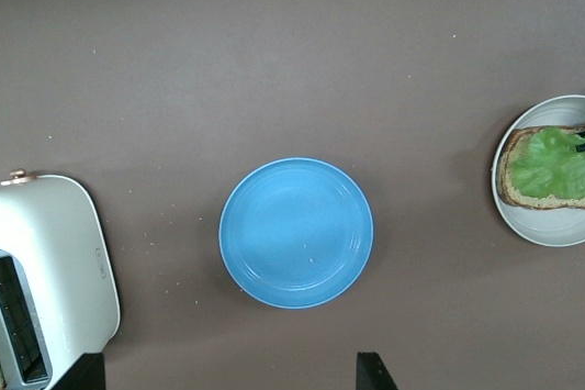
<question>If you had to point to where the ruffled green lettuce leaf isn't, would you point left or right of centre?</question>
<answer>Left.</answer>
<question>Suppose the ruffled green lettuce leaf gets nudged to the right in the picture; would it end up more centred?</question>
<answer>No.</answer>
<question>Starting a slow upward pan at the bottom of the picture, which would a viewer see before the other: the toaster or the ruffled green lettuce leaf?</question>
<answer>The toaster.</answer>
